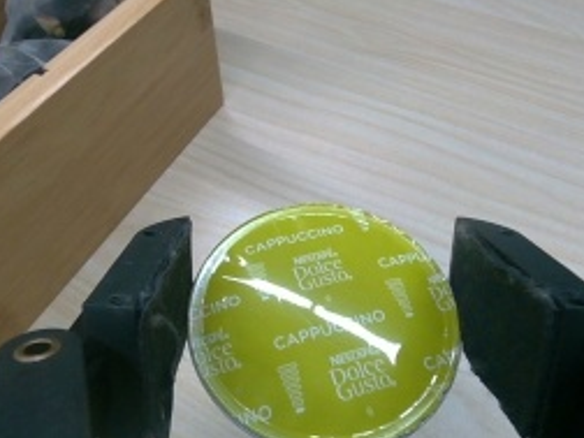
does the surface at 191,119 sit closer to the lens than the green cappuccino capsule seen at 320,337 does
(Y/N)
N
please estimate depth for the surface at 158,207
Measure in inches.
Roughly 8.7 inches
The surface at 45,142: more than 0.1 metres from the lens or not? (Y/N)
Y
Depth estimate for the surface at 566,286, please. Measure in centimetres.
Roughly 7.0 centimetres
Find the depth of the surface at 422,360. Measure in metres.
Roughly 0.078 metres
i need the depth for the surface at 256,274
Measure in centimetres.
Roughly 8.5 centimetres
